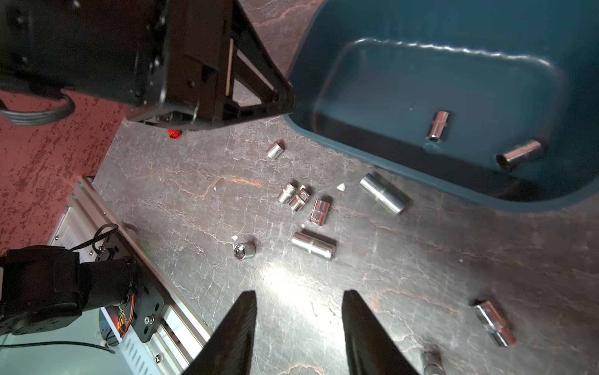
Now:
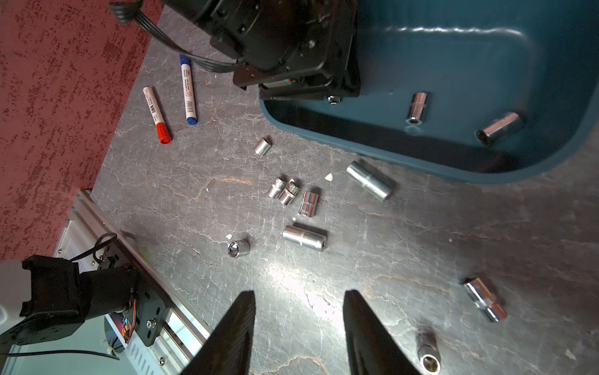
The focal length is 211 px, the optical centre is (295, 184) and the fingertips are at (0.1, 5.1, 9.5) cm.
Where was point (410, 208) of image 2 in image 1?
[422, 225]
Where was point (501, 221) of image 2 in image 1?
[513, 245]
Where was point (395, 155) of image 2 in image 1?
[411, 171]
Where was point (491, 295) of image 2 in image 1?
[501, 319]
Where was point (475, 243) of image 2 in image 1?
[487, 265]
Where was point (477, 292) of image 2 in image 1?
[487, 315]
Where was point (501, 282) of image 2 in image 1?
[510, 306]
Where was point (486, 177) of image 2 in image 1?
[504, 203]
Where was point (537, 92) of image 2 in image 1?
[560, 123]
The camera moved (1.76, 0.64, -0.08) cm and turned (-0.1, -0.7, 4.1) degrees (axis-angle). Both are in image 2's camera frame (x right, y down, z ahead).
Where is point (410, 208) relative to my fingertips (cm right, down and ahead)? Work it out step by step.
Same point in image 1: (422, 225)
Lens distortion: small
Corrected for the turn = (422, 225) rotated by (0.1, 0.7, -4.1) degrees = (428, 216)
Shift in x = 428 - 410 = 18 px
Pixels from centre = 428 - 295 = 133 px
Depth = (focal length · move right - pixels from centre · move ahead) / shift = (211 · 1.76 - 133 · (-0.08)) / 18 = (371.36 - (-10.64)) / 18 = 382 / 18 = 21.2 cm
Right of the camera ≈ 11.7 cm
Down from the camera ≈ 2.3 cm
Offset = (right, down, depth) - fingertips = (11.7, 2.3, 21.2) - (0.1, 5.1, 9.5) = (11.6, -2.8, 11.7) cm
Between the fingers? no
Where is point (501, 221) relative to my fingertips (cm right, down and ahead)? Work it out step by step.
Same point in image 1: (513, 245)
Lens distortion: small
Corrected for the turn = (513, 245) rotated by (0.1, 0.7, -4.1) degrees = (522, 229)
Shift in x = 522 - 501 = 21 px
Pixels from centre = 522 - 295 = 227 px
Depth = (focal length · move right - pixels from centre · move ahead) / shift = (211 · 1.76 - 227 · (-0.08)) / 21 = (371.36 - (-18.16)) / 21 = 389.52 / 21 = 18.5 cm
Right of the camera ≈ 18.2 cm
Down from the camera ≈ 3.0 cm
Offset = (right, down, depth) - fingertips = (18.2, 3.0, 18.5) - (0.1, 5.1, 9.5) = (18.1, -2.1, 9.0) cm
Between the fingers? no
